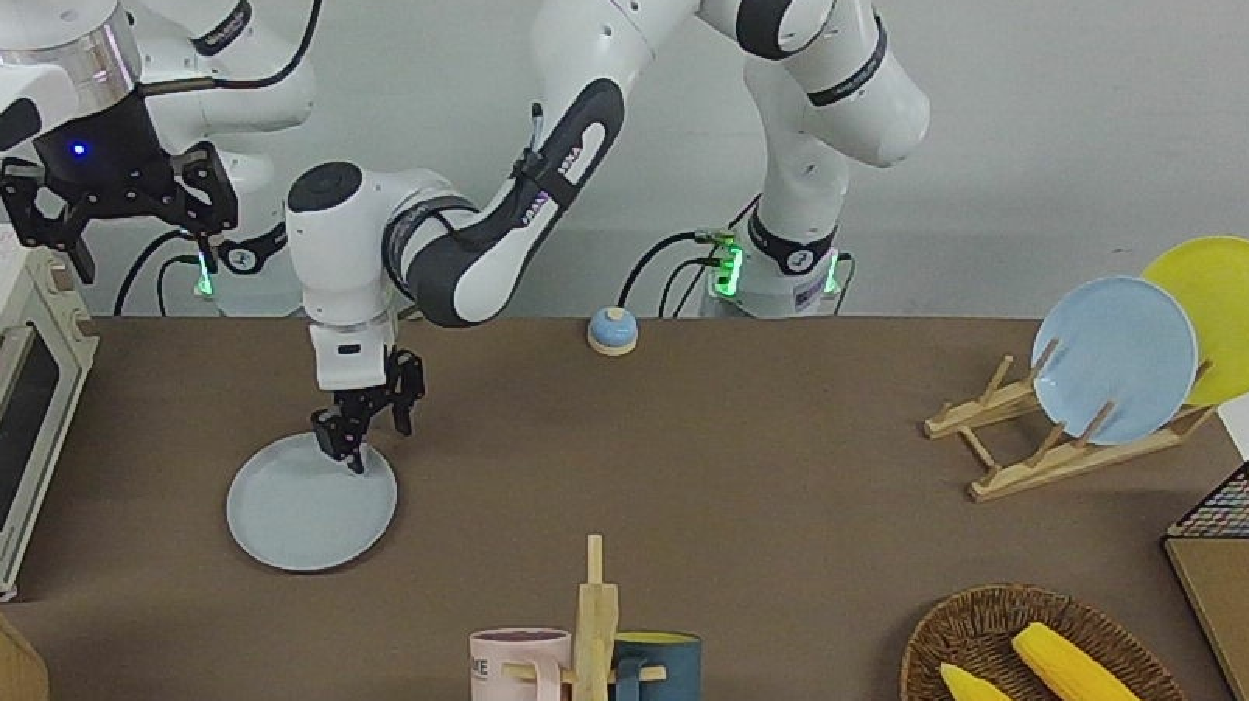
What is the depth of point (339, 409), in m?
1.01
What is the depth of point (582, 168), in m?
0.84
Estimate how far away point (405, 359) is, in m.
1.06
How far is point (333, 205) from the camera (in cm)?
82.3
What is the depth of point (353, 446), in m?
1.05
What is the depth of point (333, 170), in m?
0.84
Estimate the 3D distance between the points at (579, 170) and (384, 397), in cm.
33.3
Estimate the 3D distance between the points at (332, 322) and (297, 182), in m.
0.13
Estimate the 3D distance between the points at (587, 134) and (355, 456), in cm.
43.5
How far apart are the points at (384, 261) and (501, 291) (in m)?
0.12
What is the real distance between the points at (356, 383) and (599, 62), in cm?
36.0
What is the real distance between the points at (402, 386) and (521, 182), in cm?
34.1
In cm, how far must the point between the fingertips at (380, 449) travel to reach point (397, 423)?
3.7
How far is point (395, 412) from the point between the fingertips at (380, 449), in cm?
4.7
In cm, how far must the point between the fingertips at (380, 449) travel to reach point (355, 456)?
5.2
